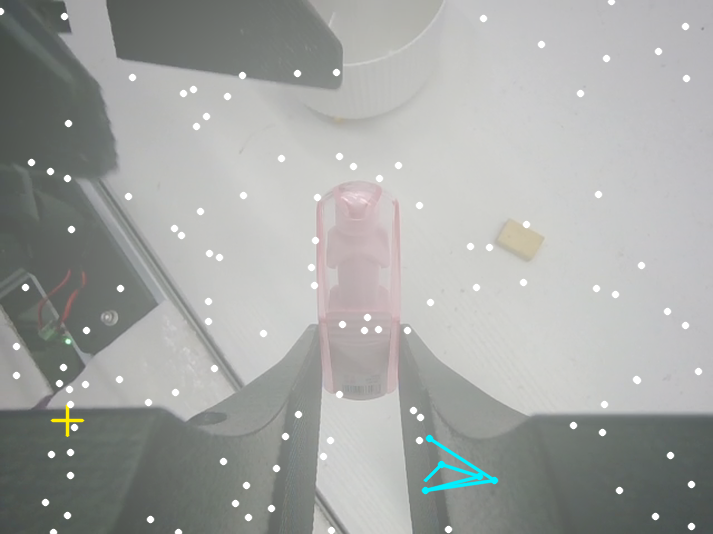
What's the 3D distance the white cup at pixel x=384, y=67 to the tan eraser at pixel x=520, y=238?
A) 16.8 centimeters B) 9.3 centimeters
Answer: A
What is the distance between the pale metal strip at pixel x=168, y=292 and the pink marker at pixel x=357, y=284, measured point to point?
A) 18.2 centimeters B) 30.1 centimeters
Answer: B
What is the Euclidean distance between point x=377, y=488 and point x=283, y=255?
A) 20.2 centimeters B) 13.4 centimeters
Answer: A
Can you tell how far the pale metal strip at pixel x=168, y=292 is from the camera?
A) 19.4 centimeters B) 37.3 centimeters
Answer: B
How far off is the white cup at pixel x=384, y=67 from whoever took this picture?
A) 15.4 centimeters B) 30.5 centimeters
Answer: B
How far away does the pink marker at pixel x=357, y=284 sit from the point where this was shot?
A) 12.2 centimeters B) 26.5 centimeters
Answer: A
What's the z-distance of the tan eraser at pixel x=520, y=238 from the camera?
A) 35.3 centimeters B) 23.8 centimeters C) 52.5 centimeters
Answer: A
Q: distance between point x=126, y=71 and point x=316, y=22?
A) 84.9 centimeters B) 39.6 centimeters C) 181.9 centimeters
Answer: B
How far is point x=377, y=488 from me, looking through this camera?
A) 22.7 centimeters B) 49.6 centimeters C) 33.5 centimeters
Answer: C
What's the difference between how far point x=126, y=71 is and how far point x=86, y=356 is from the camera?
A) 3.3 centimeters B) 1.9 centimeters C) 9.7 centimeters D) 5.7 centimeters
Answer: D
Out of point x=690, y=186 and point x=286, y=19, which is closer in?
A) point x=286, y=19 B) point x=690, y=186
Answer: A
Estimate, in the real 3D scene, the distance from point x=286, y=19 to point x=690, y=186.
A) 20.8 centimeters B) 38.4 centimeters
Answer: B
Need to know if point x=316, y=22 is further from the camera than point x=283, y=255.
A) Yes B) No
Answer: B
